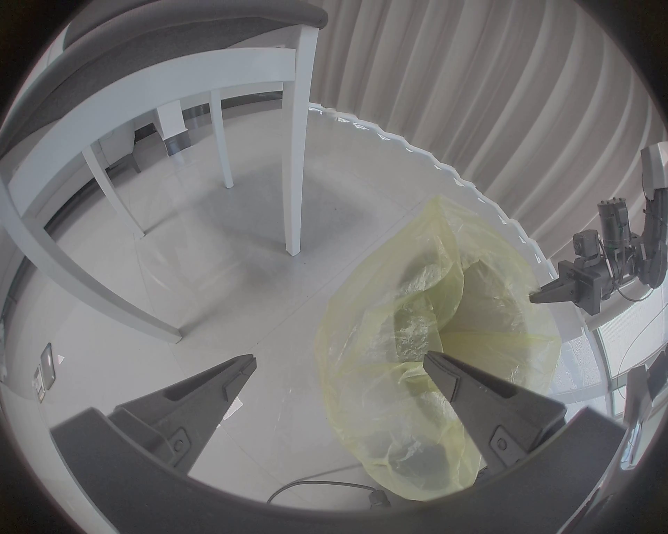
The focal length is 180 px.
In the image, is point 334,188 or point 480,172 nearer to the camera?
point 334,188

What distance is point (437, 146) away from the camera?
37.44 inches

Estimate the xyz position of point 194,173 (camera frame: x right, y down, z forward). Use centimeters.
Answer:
(-56.1, -38.1, 55.8)

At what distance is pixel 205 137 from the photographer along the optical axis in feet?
2.455

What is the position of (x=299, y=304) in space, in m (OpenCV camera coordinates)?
(-0.074, 0.077, 0.379)

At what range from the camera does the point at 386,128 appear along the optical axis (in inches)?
41.30

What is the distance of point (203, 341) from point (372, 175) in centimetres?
82.6

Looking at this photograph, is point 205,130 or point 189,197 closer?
point 189,197

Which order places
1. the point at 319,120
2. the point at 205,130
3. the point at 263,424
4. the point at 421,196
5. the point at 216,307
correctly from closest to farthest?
the point at 263,424 → the point at 216,307 → the point at 421,196 → the point at 205,130 → the point at 319,120

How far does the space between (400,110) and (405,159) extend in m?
0.420

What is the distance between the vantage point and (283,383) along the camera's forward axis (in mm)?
291

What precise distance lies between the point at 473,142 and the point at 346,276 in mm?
1173

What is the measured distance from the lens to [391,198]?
2.130 ft

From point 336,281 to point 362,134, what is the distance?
1134 millimetres

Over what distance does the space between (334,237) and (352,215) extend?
120mm

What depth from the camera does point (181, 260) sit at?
37.3 centimetres

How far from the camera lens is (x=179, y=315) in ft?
1.016

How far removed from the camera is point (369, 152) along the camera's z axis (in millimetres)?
864

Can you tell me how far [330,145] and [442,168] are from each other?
0.760 metres

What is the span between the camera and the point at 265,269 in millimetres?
407

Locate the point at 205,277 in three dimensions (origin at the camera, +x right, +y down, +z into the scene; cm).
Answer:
(-30.2, 2.2, 36.6)

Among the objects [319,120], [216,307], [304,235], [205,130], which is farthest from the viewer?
[319,120]

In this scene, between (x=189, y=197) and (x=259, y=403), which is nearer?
(x=259, y=403)
